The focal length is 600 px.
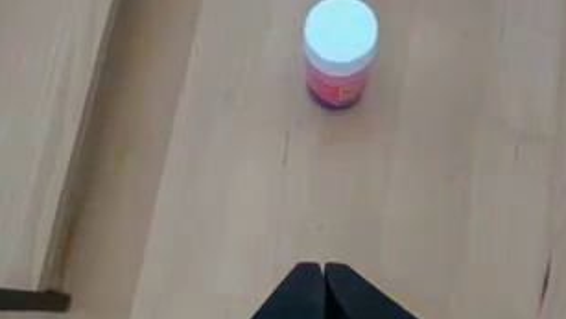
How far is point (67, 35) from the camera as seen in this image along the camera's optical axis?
361 millimetres

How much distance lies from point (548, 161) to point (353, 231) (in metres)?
0.128

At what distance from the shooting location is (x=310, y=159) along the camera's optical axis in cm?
37.9

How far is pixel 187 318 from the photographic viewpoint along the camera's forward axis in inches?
14.01

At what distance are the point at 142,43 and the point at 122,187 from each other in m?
0.101

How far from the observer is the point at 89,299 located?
362mm

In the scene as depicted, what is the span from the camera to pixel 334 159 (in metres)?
0.379

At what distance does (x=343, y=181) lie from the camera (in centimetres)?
37.4

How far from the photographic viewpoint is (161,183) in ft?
1.248

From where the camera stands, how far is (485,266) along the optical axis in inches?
13.97

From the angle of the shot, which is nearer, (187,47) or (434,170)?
(434,170)

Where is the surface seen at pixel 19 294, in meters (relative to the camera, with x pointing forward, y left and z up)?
(0.299, 0.136, -0.069)

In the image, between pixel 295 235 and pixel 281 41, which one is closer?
pixel 295 235

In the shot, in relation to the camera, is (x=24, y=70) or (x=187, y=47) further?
(x=187, y=47)

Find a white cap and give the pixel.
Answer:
(340, 50)

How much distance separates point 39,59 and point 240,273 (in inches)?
6.97

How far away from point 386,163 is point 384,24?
95 mm

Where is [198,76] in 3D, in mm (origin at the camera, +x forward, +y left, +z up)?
(400, 57, 55)
